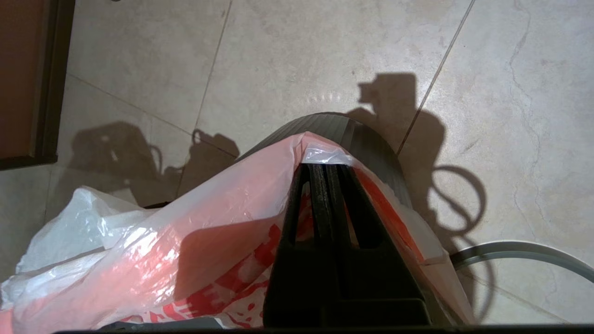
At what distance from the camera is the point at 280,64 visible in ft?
1.428

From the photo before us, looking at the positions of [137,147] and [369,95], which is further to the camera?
[137,147]

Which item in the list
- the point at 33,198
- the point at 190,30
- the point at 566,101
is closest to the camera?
the point at 566,101

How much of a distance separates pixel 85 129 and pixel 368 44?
0.548 m

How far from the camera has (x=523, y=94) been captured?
1.126 feet

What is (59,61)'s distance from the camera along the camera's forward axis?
54.9 cm

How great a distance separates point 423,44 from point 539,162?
0.645ft

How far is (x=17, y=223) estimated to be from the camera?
2.307ft

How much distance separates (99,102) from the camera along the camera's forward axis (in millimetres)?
558

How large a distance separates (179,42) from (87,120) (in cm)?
26.0

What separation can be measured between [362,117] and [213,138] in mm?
241

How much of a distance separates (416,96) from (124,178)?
1.736 ft

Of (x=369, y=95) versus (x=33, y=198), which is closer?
(x=369, y=95)

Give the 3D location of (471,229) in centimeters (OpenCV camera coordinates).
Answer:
(22.5, 7.9, 38.4)

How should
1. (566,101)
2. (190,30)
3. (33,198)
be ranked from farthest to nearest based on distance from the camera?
(33,198)
(190,30)
(566,101)

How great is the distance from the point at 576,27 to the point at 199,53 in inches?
19.02

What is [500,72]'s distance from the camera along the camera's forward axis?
0.348m

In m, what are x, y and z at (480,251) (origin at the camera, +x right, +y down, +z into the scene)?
(0.236, 0.108, 0.385)

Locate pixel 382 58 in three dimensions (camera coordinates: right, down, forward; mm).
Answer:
(110, -143, 389)

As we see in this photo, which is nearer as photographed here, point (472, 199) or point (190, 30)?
point (472, 199)

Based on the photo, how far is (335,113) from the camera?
419mm

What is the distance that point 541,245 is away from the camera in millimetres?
360

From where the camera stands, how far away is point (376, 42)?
0.389 meters
